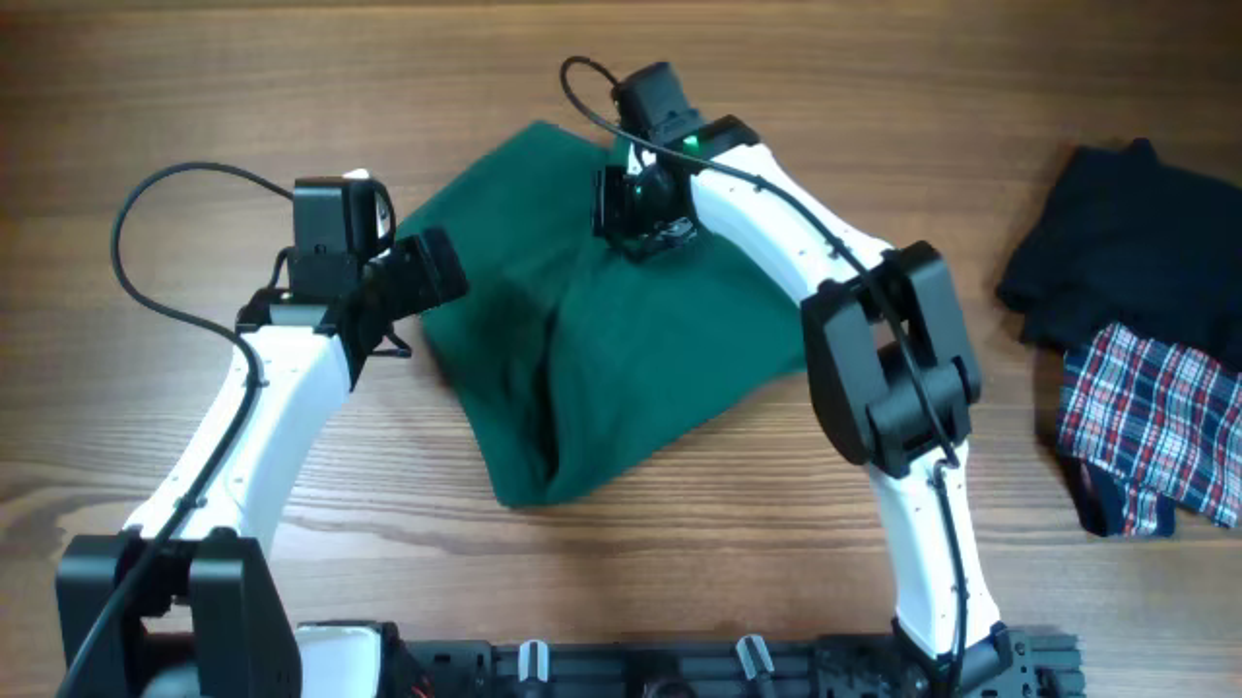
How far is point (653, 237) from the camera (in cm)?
87.7
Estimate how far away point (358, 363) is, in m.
0.62
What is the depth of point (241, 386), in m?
0.52
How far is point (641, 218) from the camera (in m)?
0.85
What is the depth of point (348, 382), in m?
0.60
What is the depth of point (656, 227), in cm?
85.7
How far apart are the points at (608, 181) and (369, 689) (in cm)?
49.4
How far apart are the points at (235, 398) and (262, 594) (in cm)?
13.4
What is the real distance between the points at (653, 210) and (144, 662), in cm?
54.2
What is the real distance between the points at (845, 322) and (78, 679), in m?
0.45
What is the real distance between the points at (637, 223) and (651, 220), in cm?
2.8
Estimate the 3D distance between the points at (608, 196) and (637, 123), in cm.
10.3
